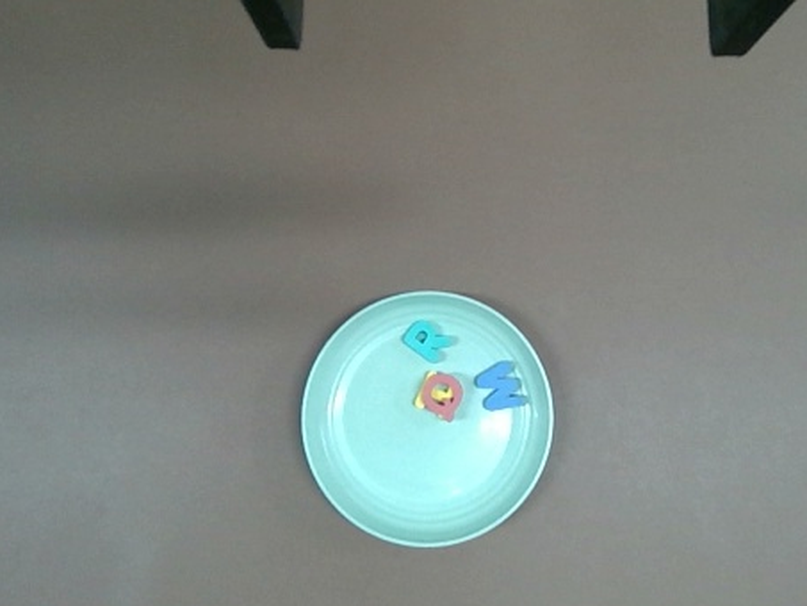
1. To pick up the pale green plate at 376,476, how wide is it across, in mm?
The pale green plate at 376,476 measures 201mm across.
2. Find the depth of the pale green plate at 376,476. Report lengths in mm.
The pale green plate at 376,476 sits 558mm from the camera.
